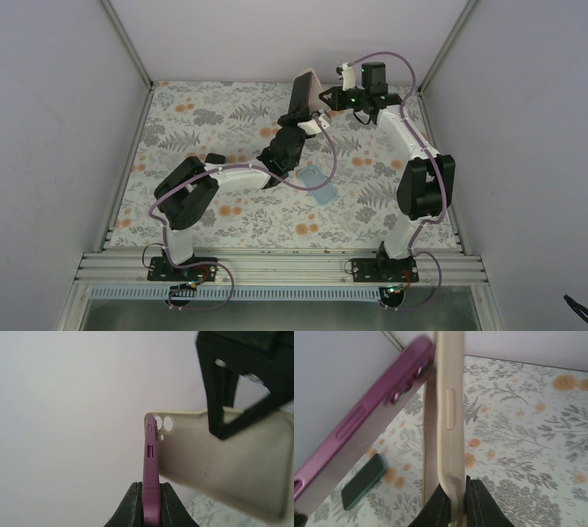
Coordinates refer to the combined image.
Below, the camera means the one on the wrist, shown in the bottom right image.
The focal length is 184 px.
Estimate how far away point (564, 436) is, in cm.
30.7
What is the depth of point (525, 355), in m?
0.408
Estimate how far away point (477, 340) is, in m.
0.454
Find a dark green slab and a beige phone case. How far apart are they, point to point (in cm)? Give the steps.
Dark green slab: at (363, 481), depth ≈ 46.6 cm
Beige phone case: at (448, 407), depth ≈ 7.7 cm
Offset across the image ≈ 28.0 cm
Depth offset = 46.6 - 7.7 = 38.9 cm
Distance = sqrt(offset across the image^2 + depth offset^2) = sqrt(28.0^2 + 38.9^2) = 47.9 cm
